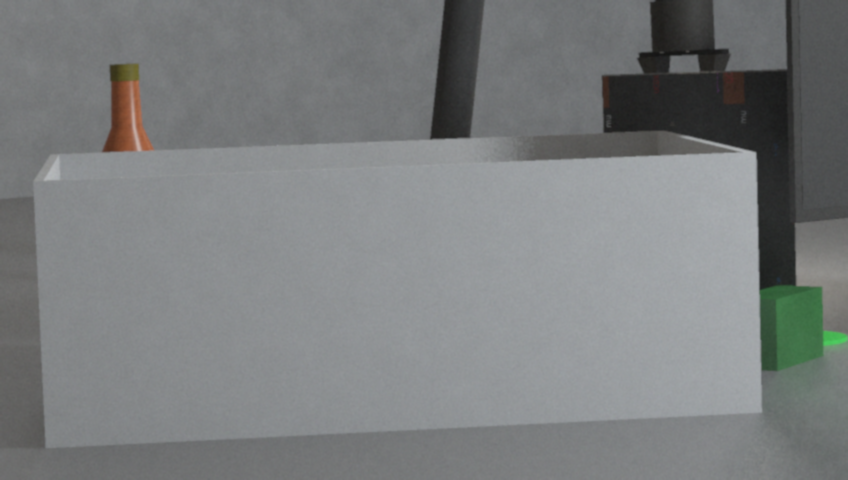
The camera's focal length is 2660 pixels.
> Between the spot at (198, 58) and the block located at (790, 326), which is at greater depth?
the spot at (198, 58)
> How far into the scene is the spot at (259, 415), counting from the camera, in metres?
2.20 metres
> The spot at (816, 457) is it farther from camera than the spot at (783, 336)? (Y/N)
N
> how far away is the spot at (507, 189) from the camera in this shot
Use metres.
2.21 metres
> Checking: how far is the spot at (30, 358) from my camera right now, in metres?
2.76 metres
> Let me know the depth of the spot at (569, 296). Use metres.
2.22 metres
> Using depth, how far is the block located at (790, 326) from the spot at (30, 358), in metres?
0.79 metres
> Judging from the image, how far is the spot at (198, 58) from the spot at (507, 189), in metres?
3.19 metres
